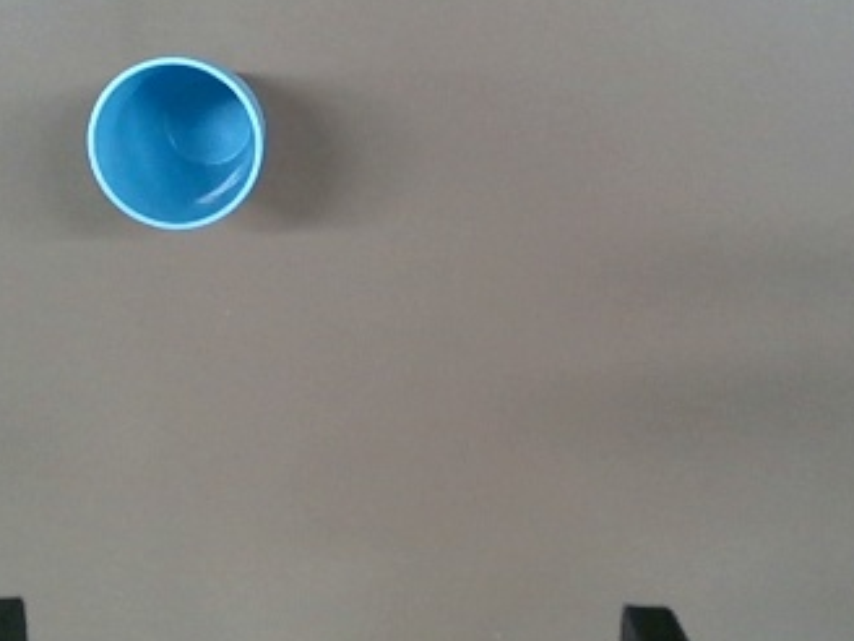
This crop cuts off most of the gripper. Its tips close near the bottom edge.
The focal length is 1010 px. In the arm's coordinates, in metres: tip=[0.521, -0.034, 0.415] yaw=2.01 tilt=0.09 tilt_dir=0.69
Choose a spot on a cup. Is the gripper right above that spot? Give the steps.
Cup: at (175, 131)
Spot straight below the gripper: (355, 214)
Gap right in the image ≈ -0.097 m
Gap up in the image ≈ 0.049 m
Image right, in the arm's axes = (cos(yaw), sin(yaw)) = (cos(2.01), sin(2.01)) = (-0.425, 0.905)
Image up, in the arm's axes = (-sin(yaw), cos(yaw)) = (-0.905, -0.425)
Move = gap right · image right + gap up · image up = -0.097 · (-0.425, 0.905) + 0.049 · (-0.905, -0.425) = (-0.003, -0.109) m
Goal = tip + move = (0.521, -0.034) + (-0.003, -0.109) = (0.518, -0.143) m
Distance to move = √((-0.003)² + (-0.109)²) = 0.109 m
Lined up (within 0.02 m)? 0.109 ≥ 0.02, so no
